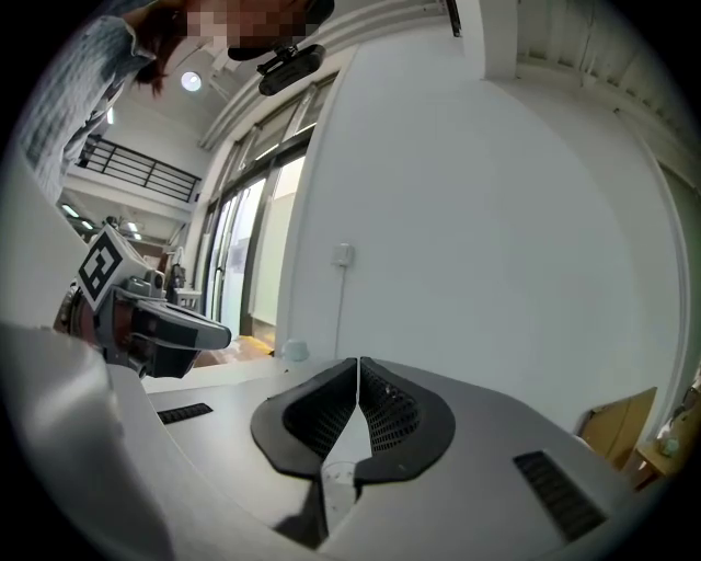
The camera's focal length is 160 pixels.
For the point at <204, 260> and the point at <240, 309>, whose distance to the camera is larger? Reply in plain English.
The point at <204, 260> is farther.

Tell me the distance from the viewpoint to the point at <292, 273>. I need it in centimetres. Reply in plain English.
Roughly 80.2cm.

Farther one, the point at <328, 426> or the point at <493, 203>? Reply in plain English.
The more distant is the point at <493, 203>.

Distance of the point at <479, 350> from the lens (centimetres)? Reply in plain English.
The camera is 42.1cm from the point at <479, 350>.

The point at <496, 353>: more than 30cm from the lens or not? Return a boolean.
True

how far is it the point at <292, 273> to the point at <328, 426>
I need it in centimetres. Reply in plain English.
Somewhere around 80.1cm.

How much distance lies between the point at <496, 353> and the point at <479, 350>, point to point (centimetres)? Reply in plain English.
Close to 5.9cm.

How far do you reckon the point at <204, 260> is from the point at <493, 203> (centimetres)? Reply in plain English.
Just about 367.9cm.

